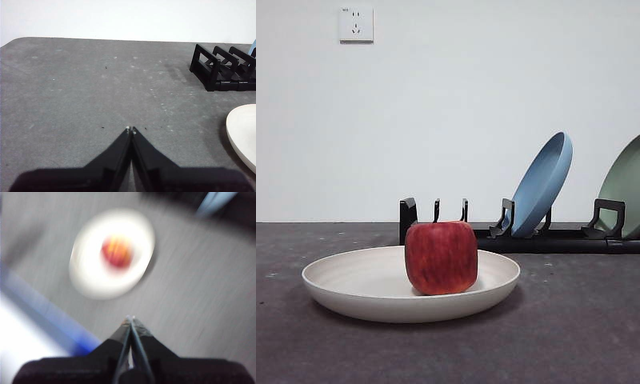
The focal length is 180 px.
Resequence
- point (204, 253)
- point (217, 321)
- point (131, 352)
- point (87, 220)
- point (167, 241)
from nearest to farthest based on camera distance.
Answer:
1. point (131, 352)
2. point (217, 321)
3. point (204, 253)
4. point (167, 241)
5. point (87, 220)

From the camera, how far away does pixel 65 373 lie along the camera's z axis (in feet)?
0.172

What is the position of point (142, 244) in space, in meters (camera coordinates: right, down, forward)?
(0.029, -0.109, 0.452)

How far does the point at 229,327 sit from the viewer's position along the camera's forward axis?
356mm

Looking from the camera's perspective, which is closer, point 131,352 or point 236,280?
point 131,352

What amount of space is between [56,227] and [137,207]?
254mm

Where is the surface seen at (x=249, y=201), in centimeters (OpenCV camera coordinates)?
(30.2, -21.9, 45.9)

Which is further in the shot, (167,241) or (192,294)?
(167,241)

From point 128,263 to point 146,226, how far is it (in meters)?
0.140

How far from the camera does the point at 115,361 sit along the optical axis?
0.238ft

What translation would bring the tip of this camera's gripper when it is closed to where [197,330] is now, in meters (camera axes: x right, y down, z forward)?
(0.133, 0.060, 0.229)

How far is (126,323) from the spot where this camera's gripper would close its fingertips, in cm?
1.4

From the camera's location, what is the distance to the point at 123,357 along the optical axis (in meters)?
0.093

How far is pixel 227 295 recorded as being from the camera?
383mm

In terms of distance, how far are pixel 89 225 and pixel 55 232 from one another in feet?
0.340

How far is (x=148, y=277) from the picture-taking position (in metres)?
0.432

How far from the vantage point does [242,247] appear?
0.426 meters

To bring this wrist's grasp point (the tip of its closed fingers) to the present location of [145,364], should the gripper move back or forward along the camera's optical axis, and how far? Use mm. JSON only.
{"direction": "back", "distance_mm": 54}

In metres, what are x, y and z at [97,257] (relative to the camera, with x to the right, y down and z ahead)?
(-0.089, -0.079, 0.480)

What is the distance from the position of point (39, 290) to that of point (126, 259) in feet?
0.778

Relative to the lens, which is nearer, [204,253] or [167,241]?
[204,253]

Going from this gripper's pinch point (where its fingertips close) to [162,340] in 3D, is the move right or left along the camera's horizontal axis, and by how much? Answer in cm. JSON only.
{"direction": "right", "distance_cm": 6.4}

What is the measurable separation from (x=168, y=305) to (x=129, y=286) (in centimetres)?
10.1

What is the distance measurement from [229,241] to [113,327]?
1.129ft

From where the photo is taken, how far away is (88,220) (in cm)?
54.7

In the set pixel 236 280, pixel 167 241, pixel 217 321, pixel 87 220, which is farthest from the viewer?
pixel 87 220

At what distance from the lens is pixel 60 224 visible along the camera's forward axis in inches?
21.88
